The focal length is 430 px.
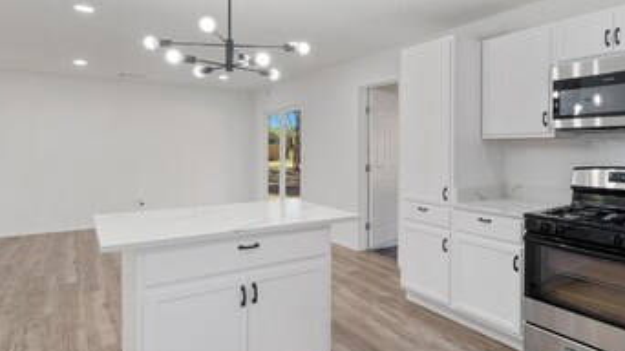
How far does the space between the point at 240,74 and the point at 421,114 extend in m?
4.11

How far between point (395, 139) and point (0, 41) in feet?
14.9

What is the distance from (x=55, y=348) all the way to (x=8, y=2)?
8.86ft

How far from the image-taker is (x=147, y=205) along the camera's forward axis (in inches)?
322

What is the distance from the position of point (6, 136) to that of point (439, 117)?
21.9 ft

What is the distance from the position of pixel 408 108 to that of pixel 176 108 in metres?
5.74

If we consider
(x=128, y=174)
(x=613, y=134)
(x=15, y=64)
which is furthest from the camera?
(x=128, y=174)

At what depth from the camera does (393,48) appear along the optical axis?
187 inches

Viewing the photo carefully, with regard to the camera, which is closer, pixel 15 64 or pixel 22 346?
pixel 22 346

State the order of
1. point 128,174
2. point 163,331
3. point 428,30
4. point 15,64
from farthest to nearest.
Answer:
1. point 128,174
2. point 15,64
3. point 428,30
4. point 163,331

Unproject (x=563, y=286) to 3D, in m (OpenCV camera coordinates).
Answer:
(1.45, 0.64, 2.29)

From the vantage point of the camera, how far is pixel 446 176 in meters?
3.18

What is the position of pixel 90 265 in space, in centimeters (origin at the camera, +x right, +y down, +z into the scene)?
(-234, 97, 541)

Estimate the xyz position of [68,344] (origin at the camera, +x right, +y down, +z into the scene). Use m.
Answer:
(-1.55, 1.11, 3.31)

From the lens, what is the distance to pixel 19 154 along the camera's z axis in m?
7.38

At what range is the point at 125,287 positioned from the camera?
2.35m

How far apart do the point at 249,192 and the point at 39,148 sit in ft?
10.9

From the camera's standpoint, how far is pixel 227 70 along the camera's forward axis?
2.67 m

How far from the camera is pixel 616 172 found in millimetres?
2433

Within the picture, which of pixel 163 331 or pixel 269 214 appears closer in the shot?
pixel 163 331

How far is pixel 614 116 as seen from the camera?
87.0 inches

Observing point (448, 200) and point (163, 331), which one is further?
point (448, 200)

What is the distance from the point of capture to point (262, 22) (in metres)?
4.11
